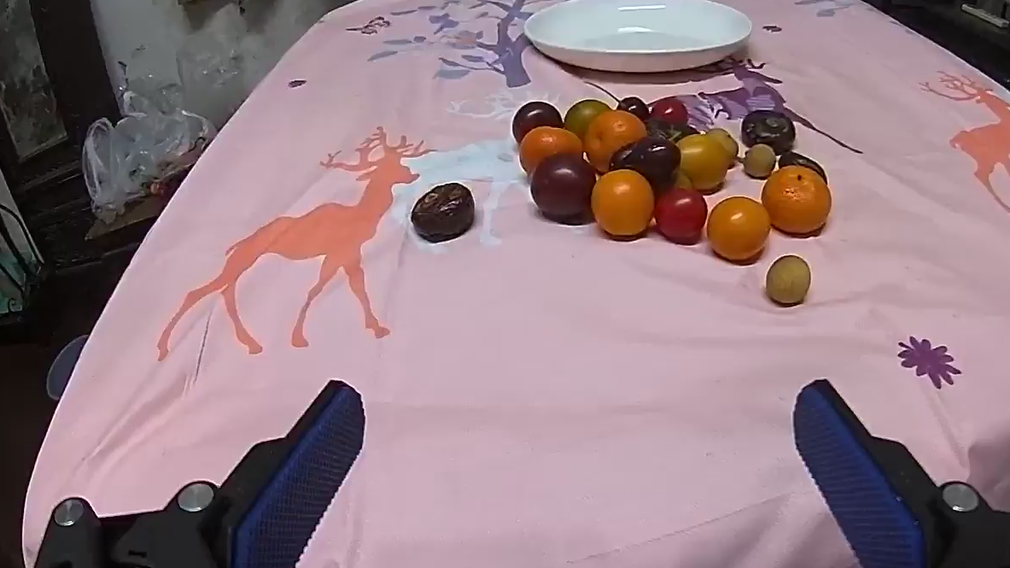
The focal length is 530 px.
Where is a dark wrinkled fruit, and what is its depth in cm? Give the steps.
Location: (444, 213)
Edge pixels: (410, 220), (474, 205)
Size in the image = √((474 − 410)² + (220 − 205)²) = 66 px
True size ≈ 4.2 cm
Depth = focal length × true size ÷ size in the image = 530 × 4.2 ÷ 66 = 33.7 cm
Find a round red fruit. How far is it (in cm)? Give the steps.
Location: (680, 213)
Edge pixels: (680, 188), (680, 243)
Size in the image = 243 − 188 = 55 px
True size ≈ 3.3 cm
Depth = focal length × true size ÷ size in the image = 530 × 3.3 ÷ 55 = 31.8 cm
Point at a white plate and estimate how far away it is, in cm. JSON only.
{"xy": [595, 32], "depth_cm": 60.7}
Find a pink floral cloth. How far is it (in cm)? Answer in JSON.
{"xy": [581, 509], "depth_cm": 17.5}
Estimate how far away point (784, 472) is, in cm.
17.5
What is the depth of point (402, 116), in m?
0.464
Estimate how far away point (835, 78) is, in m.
0.487
